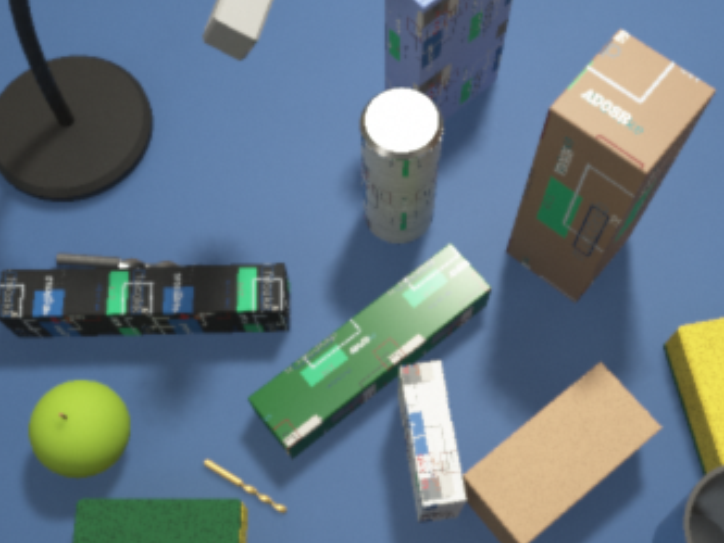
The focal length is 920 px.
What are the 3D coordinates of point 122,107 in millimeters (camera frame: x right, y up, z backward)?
(-187, 128, -726)

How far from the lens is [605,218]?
21.82 inches

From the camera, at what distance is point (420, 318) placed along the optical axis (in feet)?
2.073

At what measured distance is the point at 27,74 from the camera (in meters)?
0.739

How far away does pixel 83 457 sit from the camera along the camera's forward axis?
587mm

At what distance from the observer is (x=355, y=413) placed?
0.645m

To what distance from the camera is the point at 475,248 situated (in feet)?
2.270

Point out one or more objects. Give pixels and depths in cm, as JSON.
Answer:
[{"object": "can", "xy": [401, 163], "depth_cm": 57.9}, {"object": "box", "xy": [370, 350], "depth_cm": 62.4}]

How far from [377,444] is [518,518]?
0.389 ft

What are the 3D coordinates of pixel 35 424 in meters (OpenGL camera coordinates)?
(-0.210, -0.099, -0.592)

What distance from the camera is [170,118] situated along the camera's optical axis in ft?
2.434

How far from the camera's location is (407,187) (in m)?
0.609
